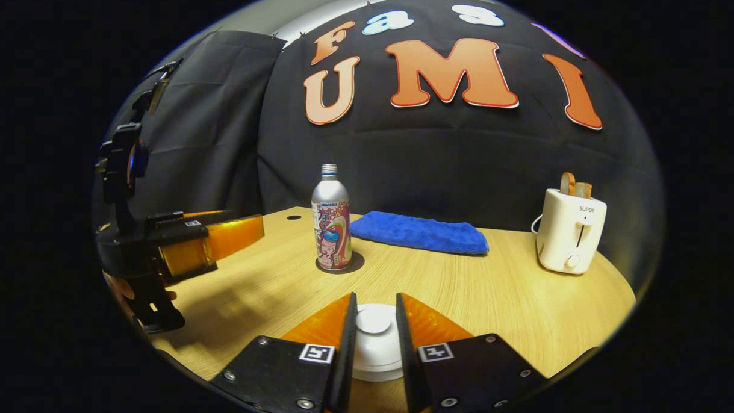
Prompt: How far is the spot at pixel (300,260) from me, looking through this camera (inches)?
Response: Depth: 14.6 in.

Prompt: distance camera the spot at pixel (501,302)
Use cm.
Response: The depth is 19.2 cm.

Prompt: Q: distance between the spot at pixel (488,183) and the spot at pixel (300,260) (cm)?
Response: I'd say 50.6 cm.

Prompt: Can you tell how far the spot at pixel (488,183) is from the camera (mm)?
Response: 436 mm, roughly.

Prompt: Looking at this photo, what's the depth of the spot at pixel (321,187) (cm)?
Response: Looks like 30.4 cm.

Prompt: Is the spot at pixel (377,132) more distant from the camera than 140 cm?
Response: no

